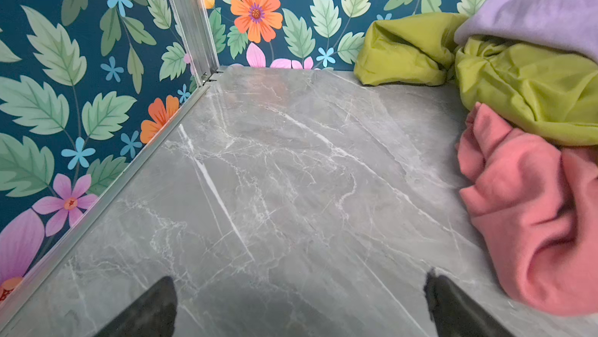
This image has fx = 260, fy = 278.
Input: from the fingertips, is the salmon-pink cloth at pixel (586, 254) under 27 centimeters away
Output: yes
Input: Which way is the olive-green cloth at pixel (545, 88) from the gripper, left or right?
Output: right
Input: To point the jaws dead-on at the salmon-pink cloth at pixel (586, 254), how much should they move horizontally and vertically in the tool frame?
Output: right: 0.159 meters / down: 0.028 meters
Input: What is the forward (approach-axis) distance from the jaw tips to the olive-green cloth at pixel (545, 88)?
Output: 0.141 meters
